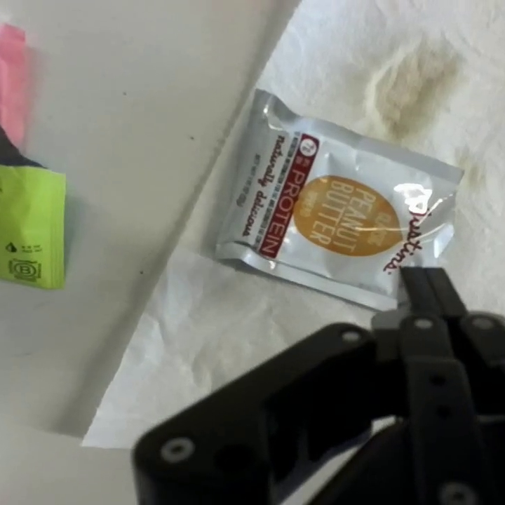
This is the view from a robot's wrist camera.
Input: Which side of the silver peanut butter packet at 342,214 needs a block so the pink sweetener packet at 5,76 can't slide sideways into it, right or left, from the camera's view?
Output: left
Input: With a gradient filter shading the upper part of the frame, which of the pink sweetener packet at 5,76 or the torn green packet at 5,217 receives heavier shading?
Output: the pink sweetener packet
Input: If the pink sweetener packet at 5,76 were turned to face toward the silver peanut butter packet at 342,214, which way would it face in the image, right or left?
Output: right
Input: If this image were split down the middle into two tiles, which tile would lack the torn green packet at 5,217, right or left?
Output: right
